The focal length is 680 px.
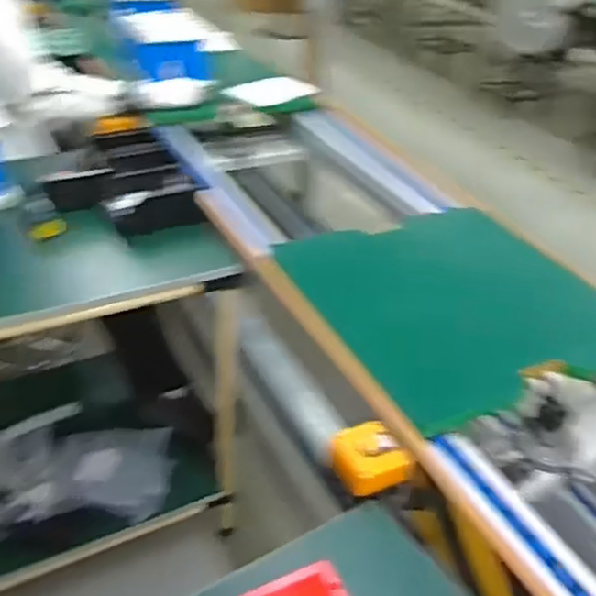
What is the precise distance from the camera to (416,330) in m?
1.349

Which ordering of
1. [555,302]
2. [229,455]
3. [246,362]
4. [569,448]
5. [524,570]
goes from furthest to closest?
[229,455]
[246,362]
[555,302]
[569,448]
[524,570]

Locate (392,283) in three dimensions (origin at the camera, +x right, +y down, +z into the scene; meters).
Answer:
(0.191, -0.028, 1.341)

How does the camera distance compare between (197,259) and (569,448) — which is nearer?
(569,448)

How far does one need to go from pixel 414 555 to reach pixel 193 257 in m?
0.990

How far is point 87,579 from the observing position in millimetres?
1753

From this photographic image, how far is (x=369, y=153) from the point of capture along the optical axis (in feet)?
6.007

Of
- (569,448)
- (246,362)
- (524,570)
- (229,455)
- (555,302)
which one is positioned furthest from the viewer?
(229,455)

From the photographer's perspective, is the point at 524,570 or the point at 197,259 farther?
the point at 197,259

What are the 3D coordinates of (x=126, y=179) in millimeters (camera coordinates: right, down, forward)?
(-359, -253, 1487)

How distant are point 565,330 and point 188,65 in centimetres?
130.0

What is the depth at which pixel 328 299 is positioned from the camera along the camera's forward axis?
1333 millimetres

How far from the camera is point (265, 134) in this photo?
7.133 feet

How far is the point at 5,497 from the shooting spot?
1688 millimetres

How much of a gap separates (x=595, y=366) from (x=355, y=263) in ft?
1.659

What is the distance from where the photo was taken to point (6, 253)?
1703 mm

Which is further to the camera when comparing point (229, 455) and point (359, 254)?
point (229, 455)

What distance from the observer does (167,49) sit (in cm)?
201.0

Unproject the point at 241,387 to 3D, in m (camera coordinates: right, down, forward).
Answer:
(-0.122, 0.200, 1.543)

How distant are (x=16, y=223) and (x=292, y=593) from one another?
1.213 meters

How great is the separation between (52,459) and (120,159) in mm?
759

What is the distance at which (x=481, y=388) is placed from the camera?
1352 millimetres

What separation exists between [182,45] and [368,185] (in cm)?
72.8
